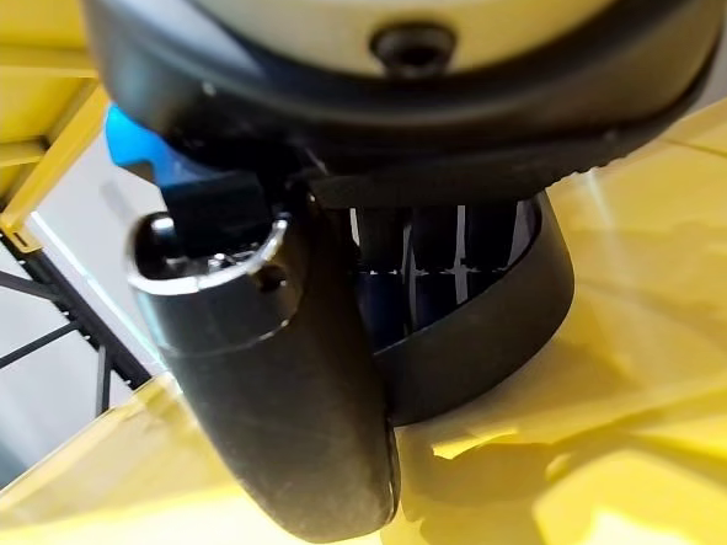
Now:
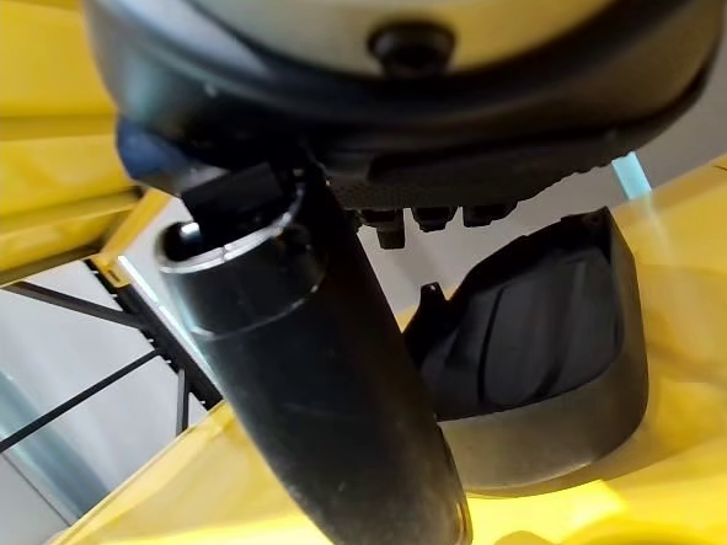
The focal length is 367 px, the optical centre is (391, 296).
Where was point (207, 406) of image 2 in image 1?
[132, 386]
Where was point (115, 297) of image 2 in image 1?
[22, 263]
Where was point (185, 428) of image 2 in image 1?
[106, 407]
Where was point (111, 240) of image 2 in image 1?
[14, 198]
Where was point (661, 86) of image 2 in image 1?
on the gripper
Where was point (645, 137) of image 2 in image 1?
on the gripper
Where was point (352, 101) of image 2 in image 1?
on the gripper
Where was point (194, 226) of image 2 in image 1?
on the gripper
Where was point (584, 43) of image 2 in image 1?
on the gripper
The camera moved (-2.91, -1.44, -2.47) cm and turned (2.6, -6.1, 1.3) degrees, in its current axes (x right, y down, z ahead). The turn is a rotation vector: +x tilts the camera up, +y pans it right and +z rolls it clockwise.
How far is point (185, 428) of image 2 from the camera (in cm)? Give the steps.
In image 1: (106, 407)
Lens distortion: small
Without the rotation = (106, 407) rotated by (-2.6, 6.1, -1.3) degrees = (163, 422)
Disparity in x = 163 − 185 = -22 px
Pixels from centre = 163 − 391 = -228 px
Depth = (focal length × move right − pixels from centre × move ahead) / disparity = (367 × (-2.91) − (-228) × (-2.47)) / (-22) = (-1067.97 − 563.16) / (-22) = -1631.13 / (-22) = 74.1 cm
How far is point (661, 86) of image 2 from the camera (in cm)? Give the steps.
In image 1: it moves with the camera, so can't triangulate
Estimated depth ≈ 5.0 cm
